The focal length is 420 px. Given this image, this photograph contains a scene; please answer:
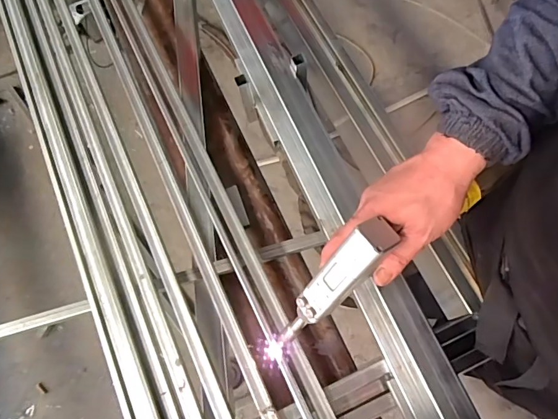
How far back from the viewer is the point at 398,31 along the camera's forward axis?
1645 millimetres

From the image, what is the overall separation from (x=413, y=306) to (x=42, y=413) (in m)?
1.25

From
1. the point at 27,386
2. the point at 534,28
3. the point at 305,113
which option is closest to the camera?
the point at 534,28

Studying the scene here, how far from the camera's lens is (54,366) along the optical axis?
131.6 cm

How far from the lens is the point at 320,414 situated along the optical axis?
0.53 meters

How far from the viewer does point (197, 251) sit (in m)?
0.61

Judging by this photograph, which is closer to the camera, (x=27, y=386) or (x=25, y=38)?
(x=25, y=38)

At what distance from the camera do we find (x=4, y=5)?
812 mm

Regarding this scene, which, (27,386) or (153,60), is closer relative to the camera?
(153,60)

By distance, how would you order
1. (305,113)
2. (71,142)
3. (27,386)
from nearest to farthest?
(305,113)
(71,142)
(27,386)

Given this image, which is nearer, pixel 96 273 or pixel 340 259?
pixel 340 259

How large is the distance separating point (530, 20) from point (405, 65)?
4.300 feet

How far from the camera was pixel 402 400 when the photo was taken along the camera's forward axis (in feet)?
1.68

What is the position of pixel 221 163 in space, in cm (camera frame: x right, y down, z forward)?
(-10.7, -8.6, 78.1)

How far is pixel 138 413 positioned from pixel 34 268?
1061 millimetres

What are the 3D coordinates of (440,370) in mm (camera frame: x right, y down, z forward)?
(185, 185, 482)

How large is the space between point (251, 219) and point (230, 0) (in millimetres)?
372

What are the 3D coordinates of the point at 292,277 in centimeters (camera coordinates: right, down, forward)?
(2.2, 11.3, 69.6)

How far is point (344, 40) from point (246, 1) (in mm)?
1057

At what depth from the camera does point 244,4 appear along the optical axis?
691 millimetres

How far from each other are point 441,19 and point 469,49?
176 mm

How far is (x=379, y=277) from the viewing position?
0.41m

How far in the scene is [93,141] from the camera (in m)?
0.69
